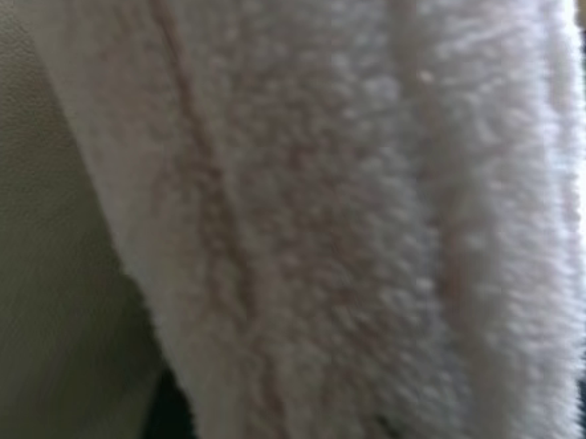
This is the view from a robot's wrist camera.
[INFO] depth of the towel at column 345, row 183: 56 millimetres.
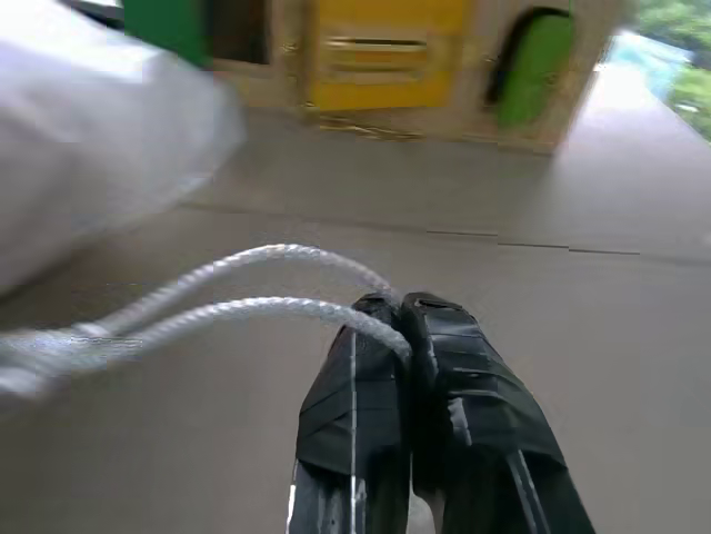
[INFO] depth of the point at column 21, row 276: 183 millimetres.
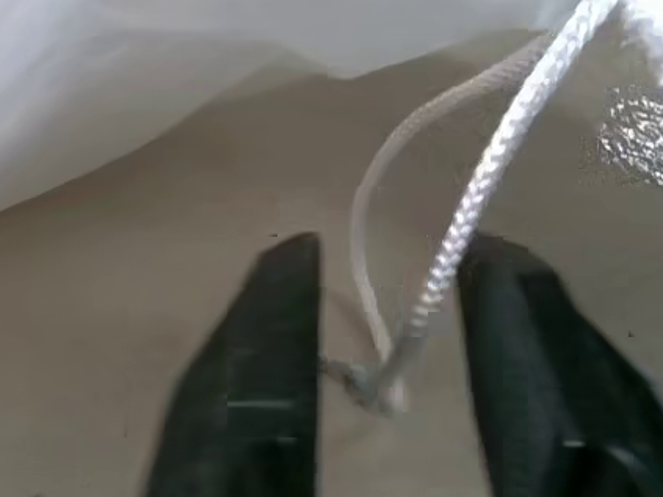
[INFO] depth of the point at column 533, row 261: 84 millimetres.
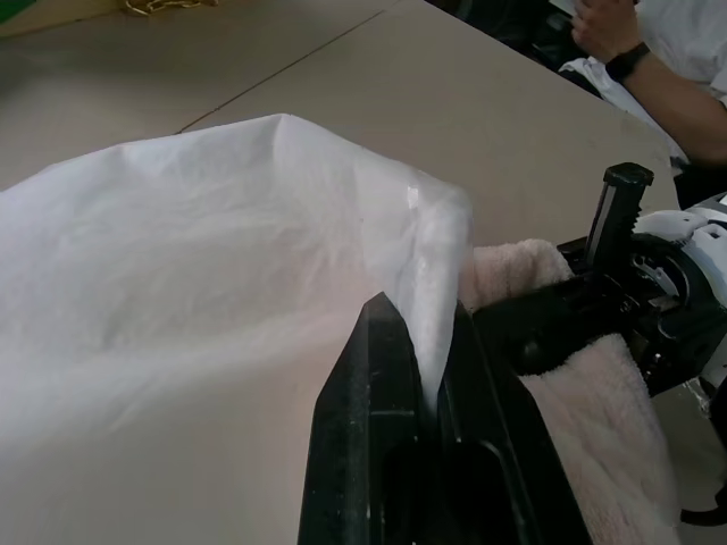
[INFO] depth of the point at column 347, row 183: 104 millimetres.
